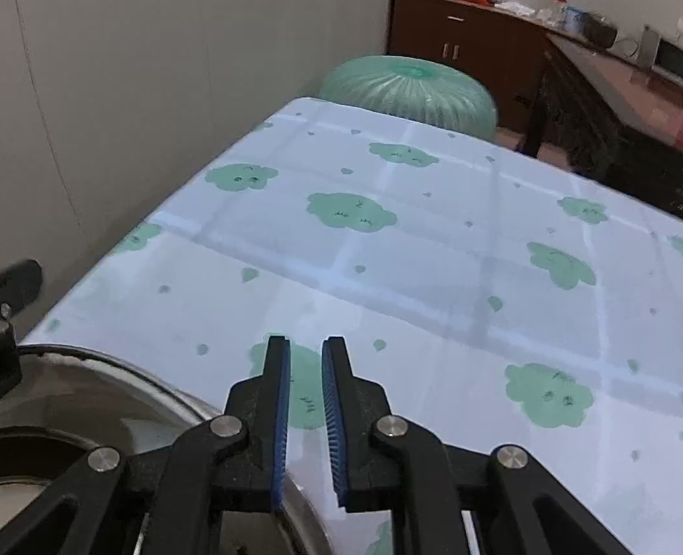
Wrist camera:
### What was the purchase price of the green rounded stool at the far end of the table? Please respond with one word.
Unknown

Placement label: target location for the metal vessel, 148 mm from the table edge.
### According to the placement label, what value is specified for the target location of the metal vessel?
148 mm

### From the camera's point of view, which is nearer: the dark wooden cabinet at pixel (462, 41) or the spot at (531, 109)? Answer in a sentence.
Checking the dark wooden cabinet at pixel (462, 41) against the spot at (531, 109), the one with less depth is the spot at (531, 109).

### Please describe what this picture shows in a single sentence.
A black two-fingered gripper is positioned over a white tablecloth with a green cloud pattern, beside a shiny metal vessel, with a green rounded stool and dark wooden furniture in the background.

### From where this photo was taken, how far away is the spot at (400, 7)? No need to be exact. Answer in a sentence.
From the viewpoint of this photo, the spot at (400, 7) is 1978 mm away.

